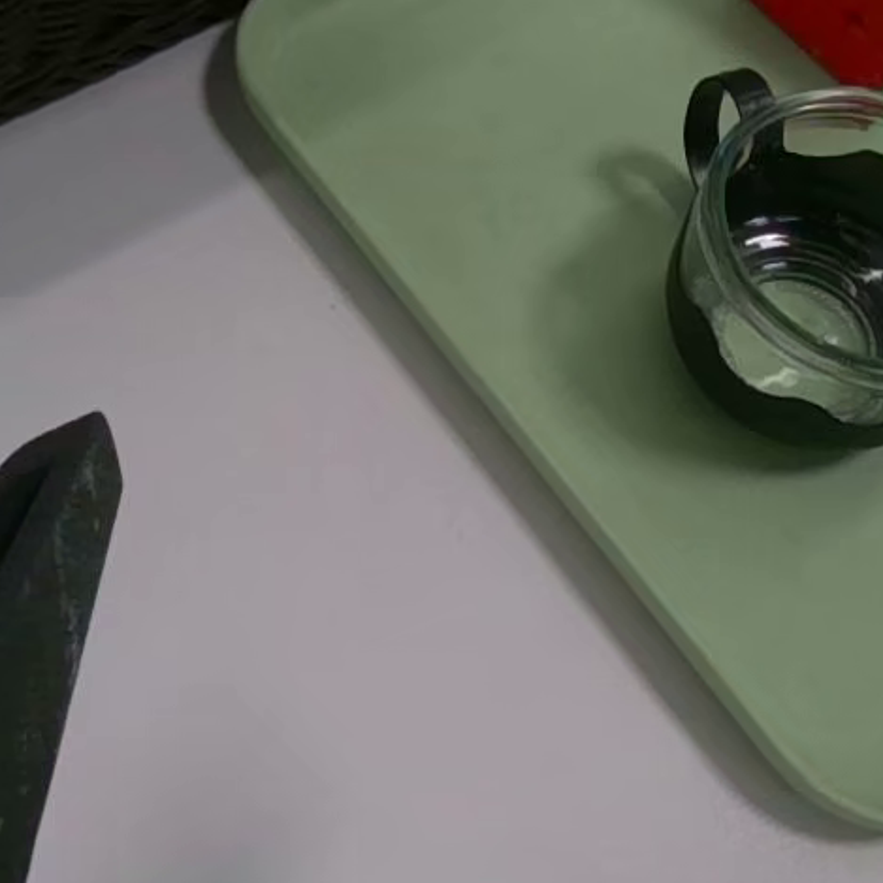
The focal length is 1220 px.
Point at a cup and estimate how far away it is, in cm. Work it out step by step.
Location: (850, 292)
Endpoints: (836, 449), (875, 91)
Apparent size = √((875 - 836)² + (449 - 91)²) = 360 px
Physical size ≈ 8.3 cm
Depth = focal length × physical size / apparent size = 1220 × 8.3 / 360 = 28.1 cm
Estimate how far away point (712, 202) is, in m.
0.257
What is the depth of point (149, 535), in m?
0.266
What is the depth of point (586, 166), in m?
0.320
